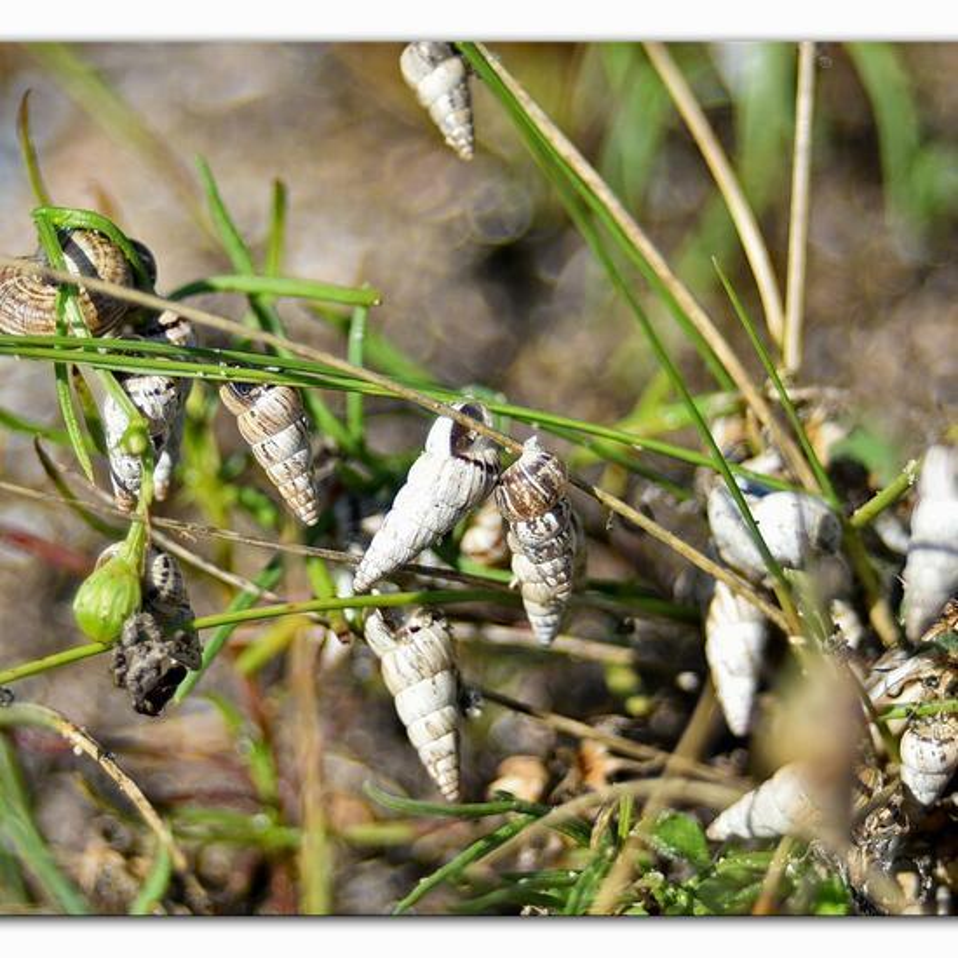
Operator: Length of the conical pointed shell at 422,688 (longest side)? Measure in cm. Round it.
Robot: 1 centimetre
Operator: What is the distance between the camera and the green grass blade at 229,629?
A. 24 centimetres B. 41 centimetres C. 14 centimetres D. 72 centimetres
Robot: C
Operator: What's the distance from my viewpoint to the green plant stem at 887,495?
A. 13 centimetres B. 9 centimetres
Robot: A
Operator: How far away from the viewer does the conical pointed shell at 422,688 sit?
A. 25 centimetres B. 18 centimetres C. 13 centimetres D. 9 centimetres
Robot: C
